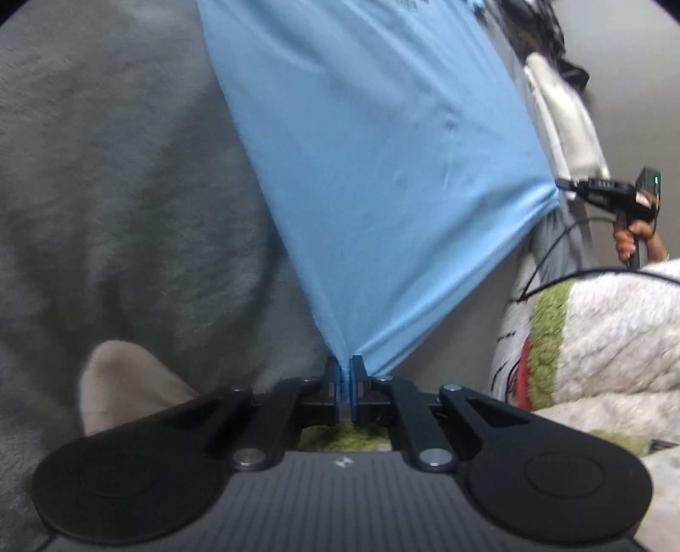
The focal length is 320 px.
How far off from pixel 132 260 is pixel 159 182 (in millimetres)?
39

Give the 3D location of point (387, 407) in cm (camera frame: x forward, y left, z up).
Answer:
(9.7, -1.5, -4.0)

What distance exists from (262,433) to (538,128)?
0.650 metres

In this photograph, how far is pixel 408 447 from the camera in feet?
0.216

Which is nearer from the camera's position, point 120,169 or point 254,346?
point 120,169

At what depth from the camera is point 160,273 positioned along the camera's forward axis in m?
0.132

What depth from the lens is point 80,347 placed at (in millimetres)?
104

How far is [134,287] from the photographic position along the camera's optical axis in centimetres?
12.3

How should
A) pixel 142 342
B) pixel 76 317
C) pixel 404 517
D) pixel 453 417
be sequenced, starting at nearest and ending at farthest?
pixel 404 517 < pixel 453 417 < pixel 76 317 < pixel 142 342

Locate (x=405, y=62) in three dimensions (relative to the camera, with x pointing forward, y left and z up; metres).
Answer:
(0.227, -0.055, 0.199)

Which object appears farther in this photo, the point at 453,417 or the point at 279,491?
the point at 453,417

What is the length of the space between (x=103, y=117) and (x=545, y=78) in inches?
29.16

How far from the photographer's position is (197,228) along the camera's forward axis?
5.60 inches

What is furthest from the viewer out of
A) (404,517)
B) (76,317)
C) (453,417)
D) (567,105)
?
(567,105)

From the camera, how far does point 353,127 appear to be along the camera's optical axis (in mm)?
191

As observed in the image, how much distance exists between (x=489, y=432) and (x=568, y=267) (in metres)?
0.587

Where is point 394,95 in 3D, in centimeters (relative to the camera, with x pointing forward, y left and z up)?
(21.4, -4.0, 14.9)

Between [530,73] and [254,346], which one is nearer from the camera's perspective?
[254,346]

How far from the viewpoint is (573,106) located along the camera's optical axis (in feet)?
1.513

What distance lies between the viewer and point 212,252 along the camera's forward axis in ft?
0.493

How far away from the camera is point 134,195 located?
0.120 meters

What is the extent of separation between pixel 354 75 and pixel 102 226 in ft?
0.626

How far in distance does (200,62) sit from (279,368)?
0.192 meters
